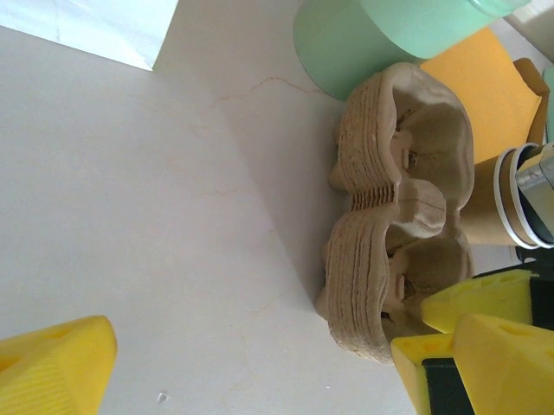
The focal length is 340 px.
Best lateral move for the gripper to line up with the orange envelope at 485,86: right.
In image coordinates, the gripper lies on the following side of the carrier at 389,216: left.
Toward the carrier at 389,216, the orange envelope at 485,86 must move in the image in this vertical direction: down.
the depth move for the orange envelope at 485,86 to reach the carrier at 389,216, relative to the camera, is closer
